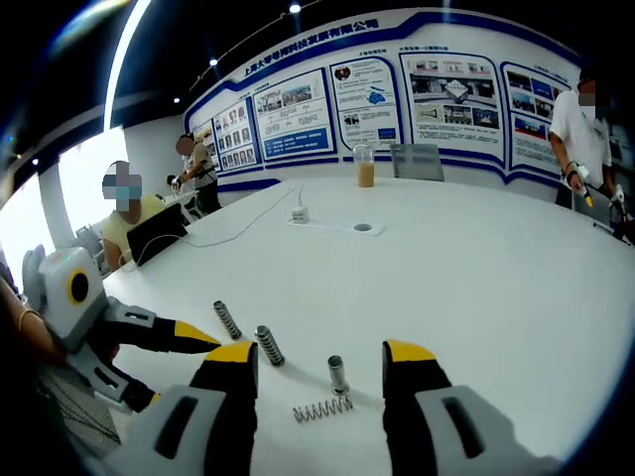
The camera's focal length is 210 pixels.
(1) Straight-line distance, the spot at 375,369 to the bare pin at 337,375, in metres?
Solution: 0.060 metres
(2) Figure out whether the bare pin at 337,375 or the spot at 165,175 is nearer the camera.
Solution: the bare pin at 337,375
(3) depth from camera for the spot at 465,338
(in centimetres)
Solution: 17.9 centimetres
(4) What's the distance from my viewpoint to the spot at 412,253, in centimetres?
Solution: 35.3 centimetres
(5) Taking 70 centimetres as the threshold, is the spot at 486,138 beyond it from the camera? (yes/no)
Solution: yes
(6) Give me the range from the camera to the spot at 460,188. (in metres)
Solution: 0.717 metres
